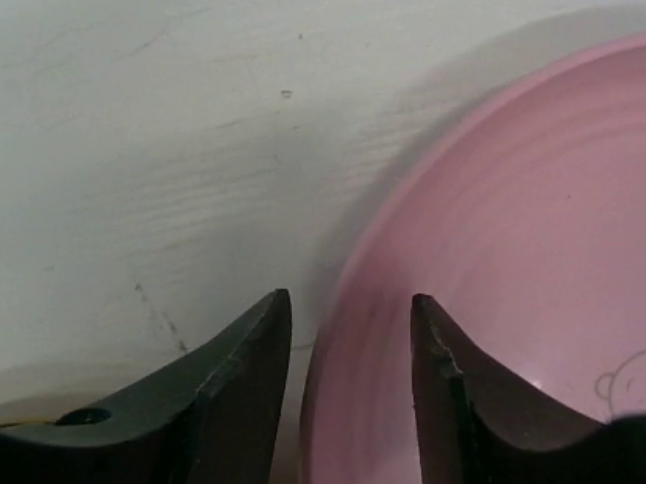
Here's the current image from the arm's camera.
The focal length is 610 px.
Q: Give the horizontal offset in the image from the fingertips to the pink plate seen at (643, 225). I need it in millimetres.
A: right: 80 mm
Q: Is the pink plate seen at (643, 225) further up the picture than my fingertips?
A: yes
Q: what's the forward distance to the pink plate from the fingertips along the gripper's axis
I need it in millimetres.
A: 28 mm
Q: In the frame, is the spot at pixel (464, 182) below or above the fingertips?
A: above
